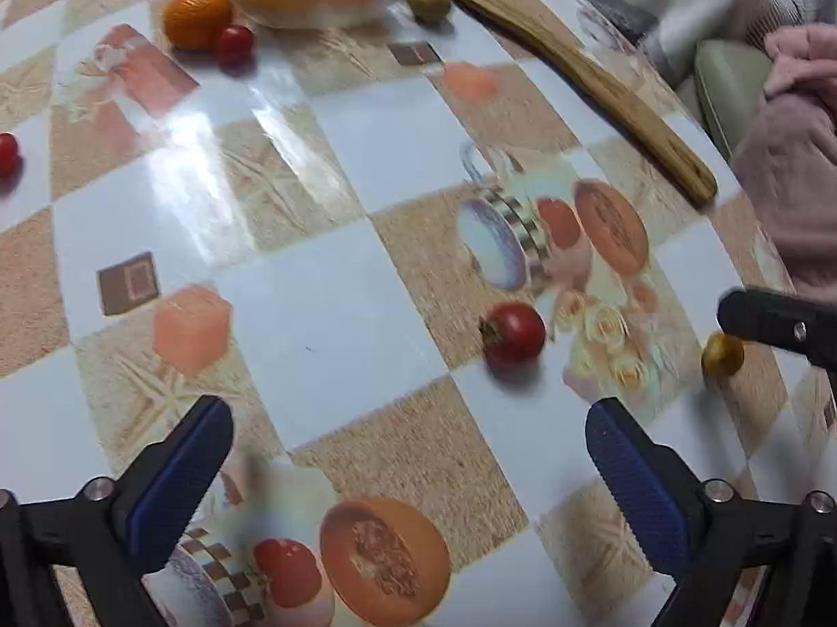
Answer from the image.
Which way, left or right, should you tell someone standing in front of the camera and facing it to turn so the orange at (196,14) is straight ahead?
Right.
What sign is the orange at (196,14)'s horizontal offset from centre if leftward counts as positive, negative or positive?
Positive.
